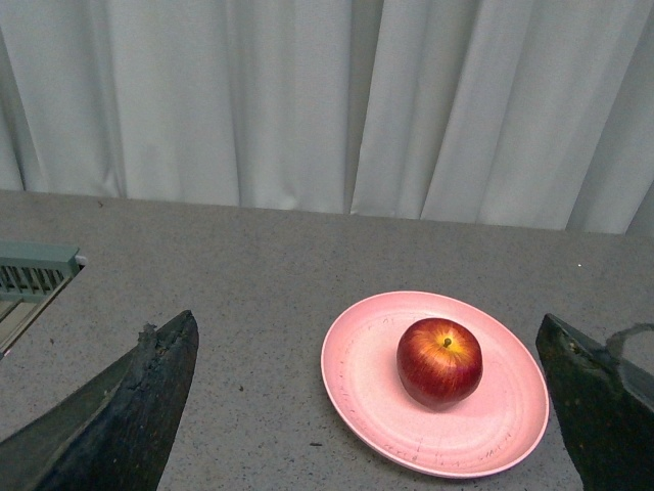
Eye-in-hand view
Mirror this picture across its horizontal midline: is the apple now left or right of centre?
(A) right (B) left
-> A
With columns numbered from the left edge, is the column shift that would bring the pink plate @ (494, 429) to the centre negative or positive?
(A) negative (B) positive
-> A
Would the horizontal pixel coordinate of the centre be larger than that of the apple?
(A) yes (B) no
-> B
